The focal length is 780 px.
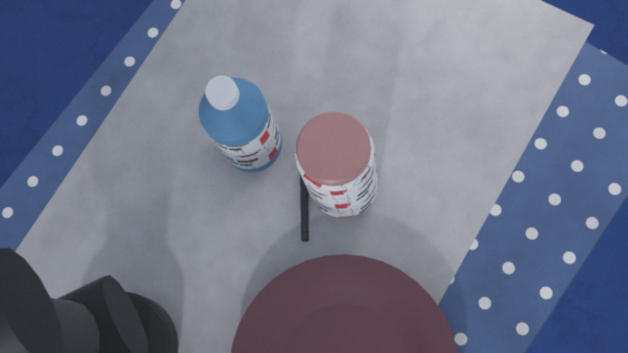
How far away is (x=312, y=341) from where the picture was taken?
2.698 ft

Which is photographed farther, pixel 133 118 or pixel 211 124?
pixel 133 118

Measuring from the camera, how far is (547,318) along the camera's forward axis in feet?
2.650

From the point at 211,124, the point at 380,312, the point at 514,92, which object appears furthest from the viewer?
the point at 514,92

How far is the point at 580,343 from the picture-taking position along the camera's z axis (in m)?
1.577

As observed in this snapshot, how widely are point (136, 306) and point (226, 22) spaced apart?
351mm

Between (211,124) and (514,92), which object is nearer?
(211,124)

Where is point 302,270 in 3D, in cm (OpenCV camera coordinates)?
(-1.2, 9.9, 82.5)

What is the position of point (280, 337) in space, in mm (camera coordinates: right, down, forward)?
(-35, 169, 825)

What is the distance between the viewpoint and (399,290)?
0.813 metres

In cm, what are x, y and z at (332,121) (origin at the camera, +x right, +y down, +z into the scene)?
(1.8, -5.2, 74.2)

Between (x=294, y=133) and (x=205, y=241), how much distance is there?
0.158m

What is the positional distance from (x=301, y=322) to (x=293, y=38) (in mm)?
330

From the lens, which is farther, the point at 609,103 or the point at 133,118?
the point at 133,118

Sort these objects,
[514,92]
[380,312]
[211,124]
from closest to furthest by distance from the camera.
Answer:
[211,124] < [380,312] < [514,92]

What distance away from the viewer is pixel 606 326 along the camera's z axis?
158.0 cm

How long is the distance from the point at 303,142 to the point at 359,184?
0.220 feet

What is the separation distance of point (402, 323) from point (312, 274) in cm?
10.7

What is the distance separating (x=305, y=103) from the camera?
35.42 inches

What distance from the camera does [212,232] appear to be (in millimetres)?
870

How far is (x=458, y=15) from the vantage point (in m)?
0.909

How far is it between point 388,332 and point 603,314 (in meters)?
0.931

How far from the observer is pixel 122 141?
0.912 meters
